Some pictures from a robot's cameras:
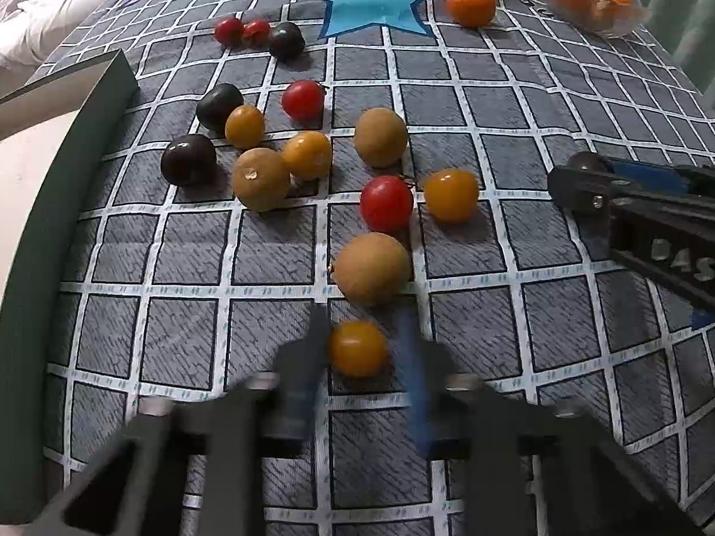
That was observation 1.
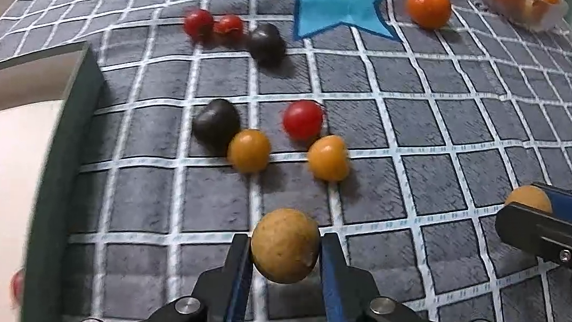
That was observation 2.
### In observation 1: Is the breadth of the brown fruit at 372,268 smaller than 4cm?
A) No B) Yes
B

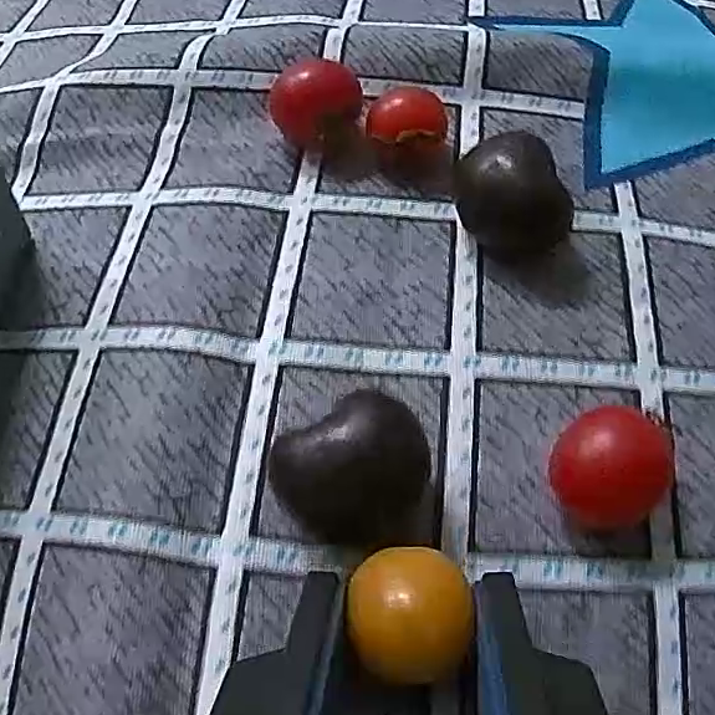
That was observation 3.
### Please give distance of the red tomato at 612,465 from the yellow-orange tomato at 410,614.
4cm

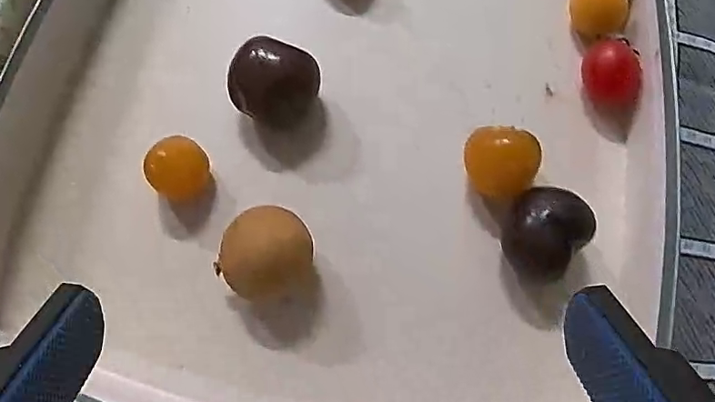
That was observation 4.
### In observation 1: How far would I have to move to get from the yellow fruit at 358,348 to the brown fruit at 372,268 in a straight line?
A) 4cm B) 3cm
B

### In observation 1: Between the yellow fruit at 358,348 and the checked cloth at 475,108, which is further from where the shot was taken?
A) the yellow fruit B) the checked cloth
B

